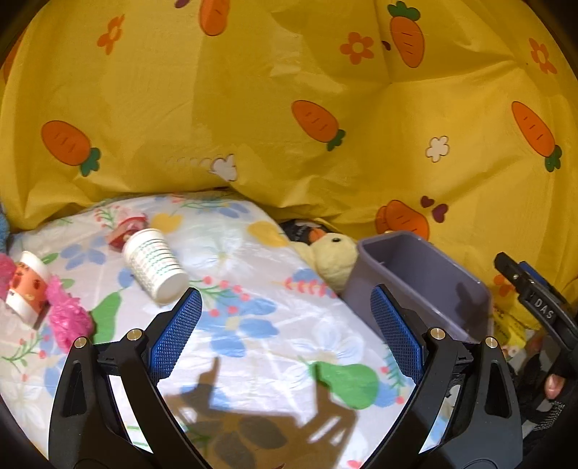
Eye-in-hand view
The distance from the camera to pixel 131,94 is 0.24 meters.
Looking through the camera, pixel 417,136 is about 0.43 meters away.
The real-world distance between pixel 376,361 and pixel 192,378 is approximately 0.20 meters.
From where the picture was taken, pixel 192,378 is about 0.16 meters away.
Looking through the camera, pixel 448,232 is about 0.42 meters away.
